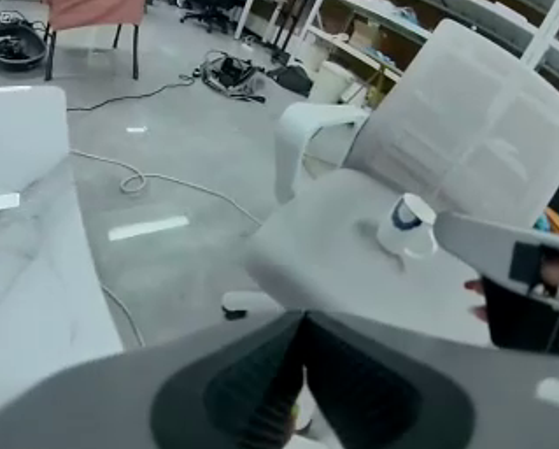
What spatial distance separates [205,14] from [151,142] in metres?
3.261

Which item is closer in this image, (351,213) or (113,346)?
(113,346)

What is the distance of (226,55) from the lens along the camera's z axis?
1.764 m

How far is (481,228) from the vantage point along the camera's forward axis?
0.339 feet

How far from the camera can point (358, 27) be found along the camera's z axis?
6.204 ft

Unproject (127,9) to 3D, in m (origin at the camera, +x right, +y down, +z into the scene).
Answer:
(-0.819, -1.069, 0.998)

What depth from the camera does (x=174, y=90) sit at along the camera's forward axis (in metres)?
1.385

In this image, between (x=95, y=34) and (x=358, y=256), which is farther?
(x=95, y=34)

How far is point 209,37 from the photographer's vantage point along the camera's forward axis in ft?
8.512

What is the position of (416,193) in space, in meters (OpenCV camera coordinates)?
(0.350, -0.072, 0.623)

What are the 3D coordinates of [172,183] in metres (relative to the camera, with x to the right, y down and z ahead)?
(-0.385, -0.141, 0.911)

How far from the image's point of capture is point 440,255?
503 mm

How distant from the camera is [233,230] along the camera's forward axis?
878mm

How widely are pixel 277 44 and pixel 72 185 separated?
12.267ft

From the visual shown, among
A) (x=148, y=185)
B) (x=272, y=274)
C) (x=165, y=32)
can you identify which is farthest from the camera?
(x=165, y=32)

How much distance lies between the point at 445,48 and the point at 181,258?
0.869m

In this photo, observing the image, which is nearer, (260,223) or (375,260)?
(375,260)

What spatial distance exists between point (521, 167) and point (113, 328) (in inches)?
29.63

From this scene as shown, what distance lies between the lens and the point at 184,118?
1.230 m

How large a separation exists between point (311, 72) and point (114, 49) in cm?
191.5

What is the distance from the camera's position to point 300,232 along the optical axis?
40.6 cm

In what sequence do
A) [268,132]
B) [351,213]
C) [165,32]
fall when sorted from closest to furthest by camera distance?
1. [351,213]
2. [268,132]
3. [165,32]

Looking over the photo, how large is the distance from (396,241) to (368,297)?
0.118 m
